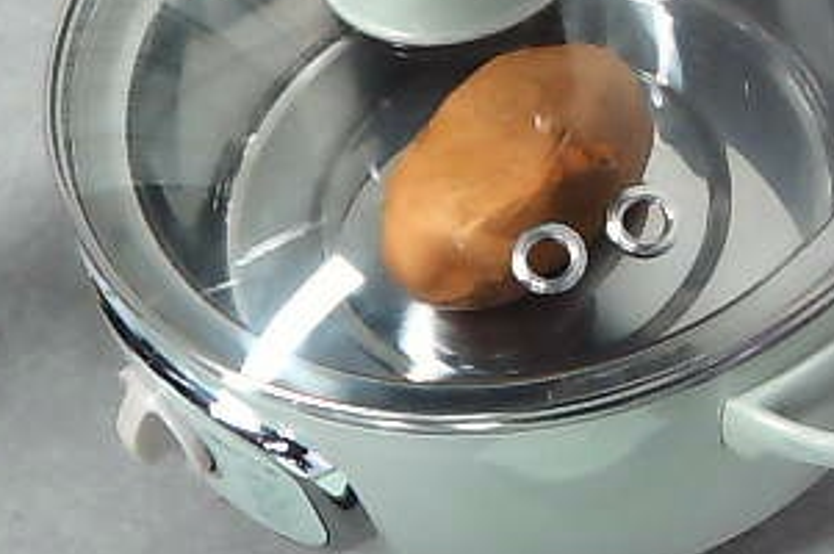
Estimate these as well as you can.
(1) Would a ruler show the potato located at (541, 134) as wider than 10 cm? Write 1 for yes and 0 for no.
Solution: 0
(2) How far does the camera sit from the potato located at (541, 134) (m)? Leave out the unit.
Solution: 0.350
